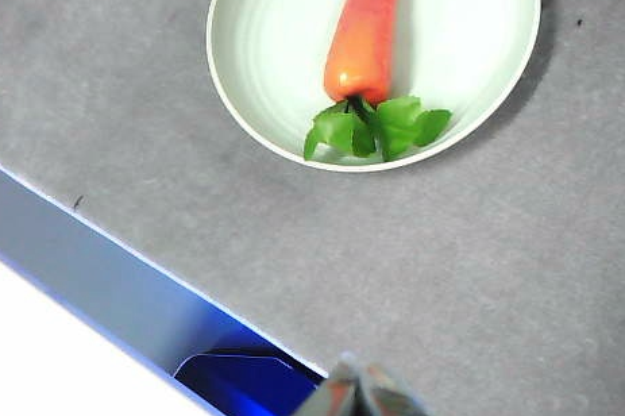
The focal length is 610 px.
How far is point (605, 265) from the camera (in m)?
0.324
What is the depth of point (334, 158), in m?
0.361
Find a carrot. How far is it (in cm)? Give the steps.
Position in the image: (358, 57)
Endpoints: (341, 16), (393, 20)
Size in the image = sqrt((393 - 341)^2 + (20 - 16)^2) = 52 px
Physical size ≈ 3.1 cm
Distance from the camera = focal length * physical size / size in the image = 610 * 3.1 / 52 = 36.4 cm
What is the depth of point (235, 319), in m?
0.376
